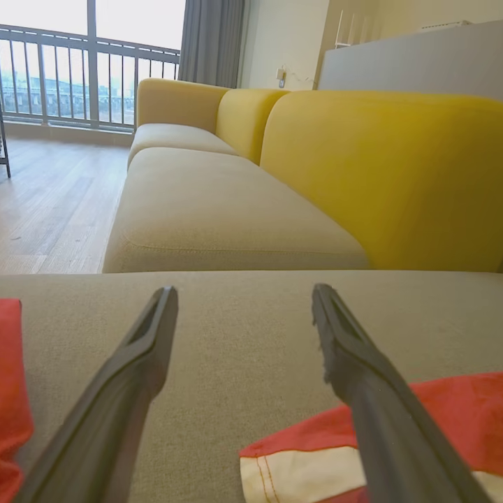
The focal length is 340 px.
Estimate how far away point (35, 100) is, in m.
2.913
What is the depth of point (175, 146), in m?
1.583
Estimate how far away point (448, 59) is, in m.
0.962
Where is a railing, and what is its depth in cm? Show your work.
Position in the image: (33, 61)
Endpoints: (60, 124), (72, 34)
Apparent span = √((72 − 60)² + (124 − 34)²) = 91 px
Physical span ≈ 74.2 cm
Depth = focal length × physical span ÷ apparent span = 340 × 74.2 ÷ 91 = 277.2 cm
